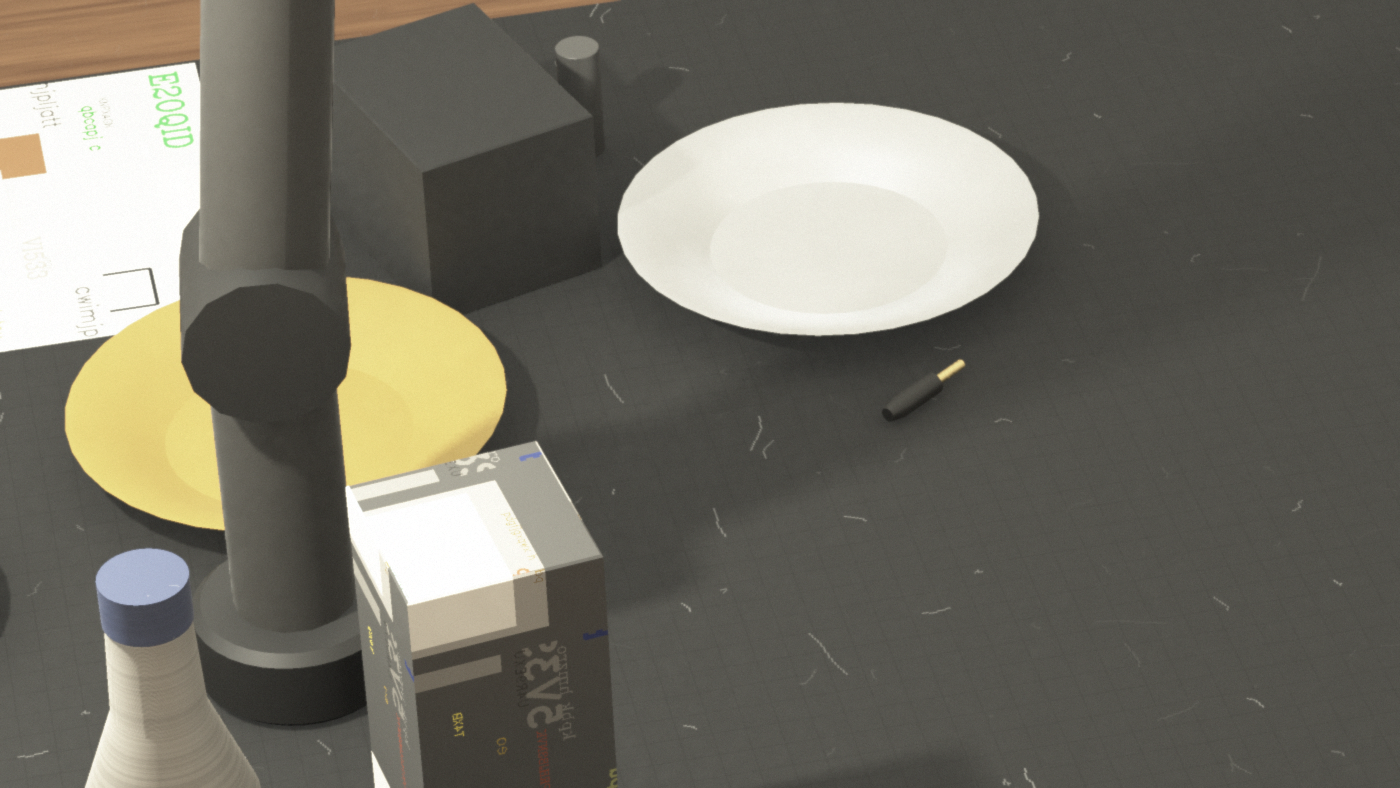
the plug at x=919, y=393 depth value (feet)	6.8
measured distance the plug at x=919, y=393 to the plate at x=828, y=219 (feet)	0.5
the box at x=462, y=162 observed depth (feet)	6.9
3D dist the point at x=1033, y=110 to the box at x=462, y=162 (feet)	1.0
the point at x=462, y=12 range from camera (feet)	7.2
the plate at x=828, y=219 observed depth (feet)	7.2
